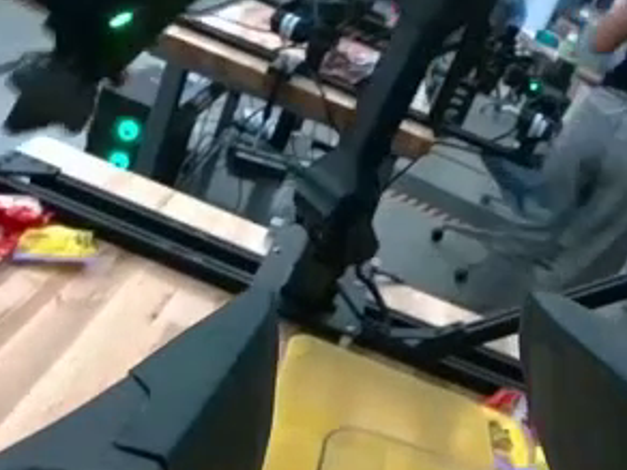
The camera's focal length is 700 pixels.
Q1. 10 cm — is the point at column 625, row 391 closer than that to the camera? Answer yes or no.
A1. Yes.

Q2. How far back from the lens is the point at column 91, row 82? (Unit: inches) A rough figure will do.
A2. 19 in.

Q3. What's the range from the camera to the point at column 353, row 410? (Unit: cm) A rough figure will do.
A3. 57 cm.

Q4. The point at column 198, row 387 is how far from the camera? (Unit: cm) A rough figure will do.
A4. 7 cm.

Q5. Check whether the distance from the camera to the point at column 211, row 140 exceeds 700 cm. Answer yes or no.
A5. No.

